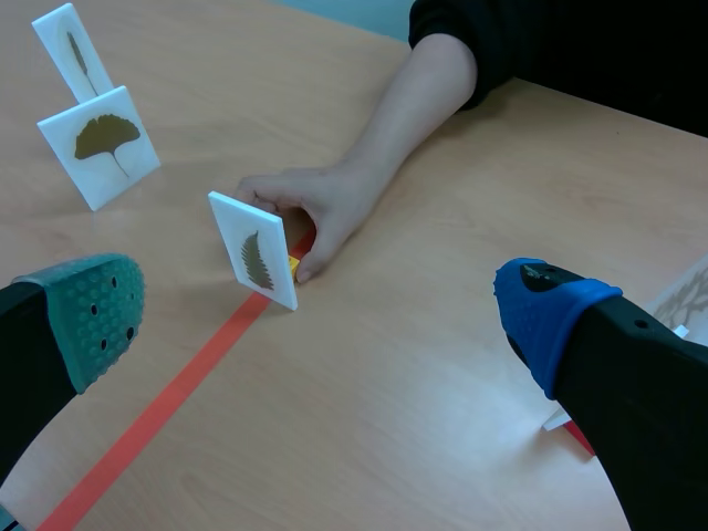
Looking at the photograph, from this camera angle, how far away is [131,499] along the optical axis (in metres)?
0.297

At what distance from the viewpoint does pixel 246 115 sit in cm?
55.2

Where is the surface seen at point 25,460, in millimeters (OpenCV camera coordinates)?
(-243, 143, 310)

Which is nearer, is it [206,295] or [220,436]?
[220,436]

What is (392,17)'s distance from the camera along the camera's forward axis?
104.9 cm

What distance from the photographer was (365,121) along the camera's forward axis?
55.2cm

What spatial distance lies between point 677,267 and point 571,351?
0.439 meters

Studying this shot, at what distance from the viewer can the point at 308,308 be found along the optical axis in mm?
391

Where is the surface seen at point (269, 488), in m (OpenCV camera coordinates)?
(-0.065, 0.159, 0.305)

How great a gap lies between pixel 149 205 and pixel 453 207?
32.4 cm

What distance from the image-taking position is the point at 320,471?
0.312 m

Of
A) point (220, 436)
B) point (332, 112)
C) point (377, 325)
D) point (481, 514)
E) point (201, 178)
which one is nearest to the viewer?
point (481, 514)

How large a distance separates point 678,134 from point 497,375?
44.1 cm

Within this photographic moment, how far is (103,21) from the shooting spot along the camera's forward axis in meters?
0.689

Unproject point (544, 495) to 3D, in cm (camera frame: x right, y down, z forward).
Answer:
(13.2, 16.6, 30.7)

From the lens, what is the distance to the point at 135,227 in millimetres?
440

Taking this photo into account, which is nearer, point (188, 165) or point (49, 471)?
point (49, 471)

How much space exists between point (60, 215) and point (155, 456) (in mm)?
285

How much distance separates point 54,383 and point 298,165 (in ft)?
1.431

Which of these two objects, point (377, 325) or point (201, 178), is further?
point (201, 178)

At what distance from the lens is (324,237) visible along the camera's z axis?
392 millimetres

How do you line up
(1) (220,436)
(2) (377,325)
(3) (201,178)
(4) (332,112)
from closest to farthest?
(1) (220,436)
(2) (377,325)
(3) (201,178)
(4) (332,112)

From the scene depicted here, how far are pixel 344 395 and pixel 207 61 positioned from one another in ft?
1.745
